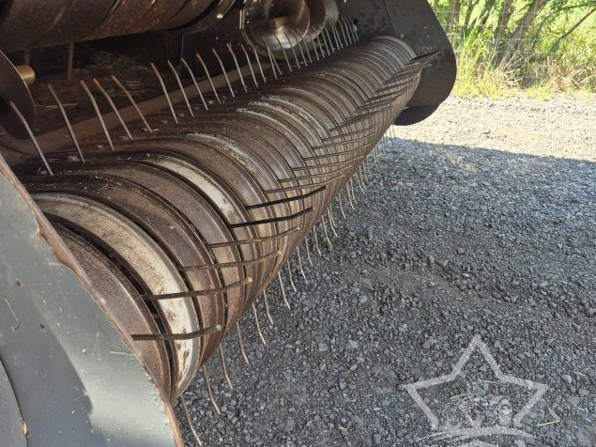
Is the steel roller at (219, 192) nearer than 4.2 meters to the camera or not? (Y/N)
Y.
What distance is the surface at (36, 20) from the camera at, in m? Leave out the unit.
3.17
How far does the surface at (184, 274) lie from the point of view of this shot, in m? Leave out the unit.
2.26
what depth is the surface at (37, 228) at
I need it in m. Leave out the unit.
1.79
